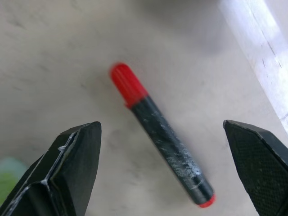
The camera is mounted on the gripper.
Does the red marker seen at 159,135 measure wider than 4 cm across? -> Nope
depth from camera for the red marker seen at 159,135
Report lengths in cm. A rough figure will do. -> 12 cm
